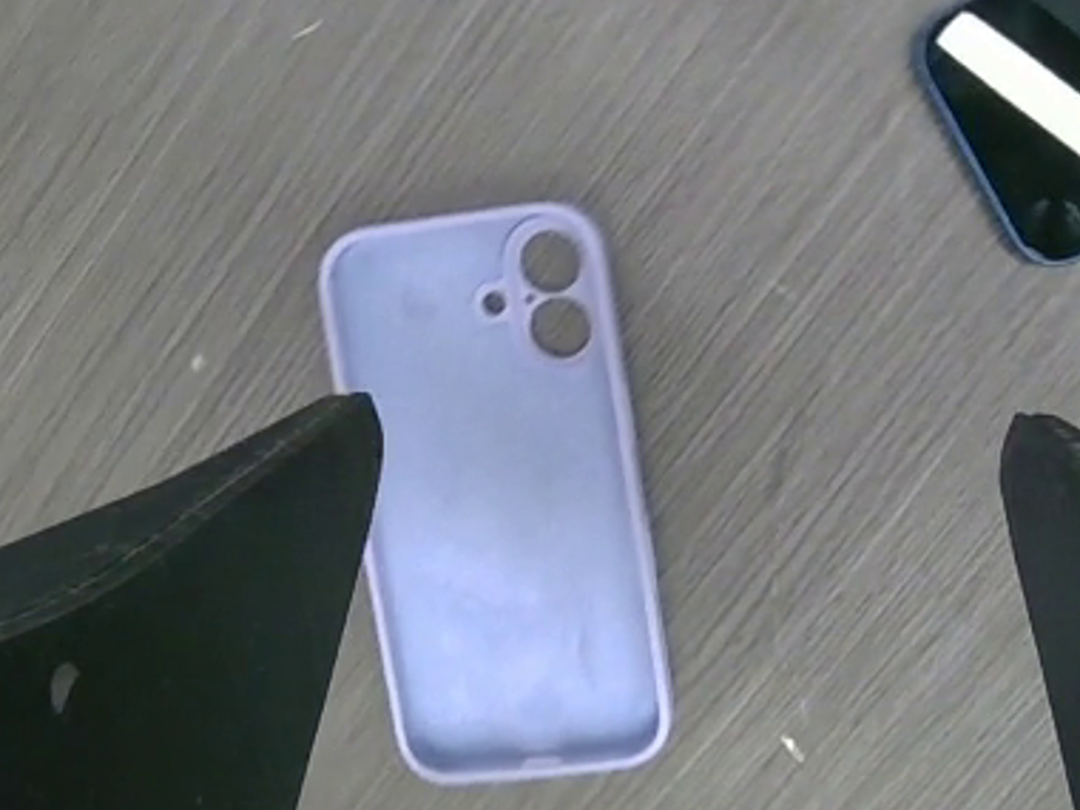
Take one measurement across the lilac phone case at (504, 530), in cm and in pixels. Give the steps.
True size: about 15.6 cm
Edges: (452, 215), (546, 778)
Size in pixels = sqrt((546 - 452)^2 + (778 - 215)^2) = 571 px
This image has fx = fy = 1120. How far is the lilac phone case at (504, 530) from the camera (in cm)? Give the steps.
Depth = focal length * true size / size in pixels = 1120 * 15.6 / 571 = 30.6 cm
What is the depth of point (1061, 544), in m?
0.128
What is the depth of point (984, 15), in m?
0.277
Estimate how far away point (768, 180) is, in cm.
28.8
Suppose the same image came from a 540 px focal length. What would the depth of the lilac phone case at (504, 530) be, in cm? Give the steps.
Depth = focal length * true size / size in pixels = 540 * 15.6 / 571 = 14.8 cm
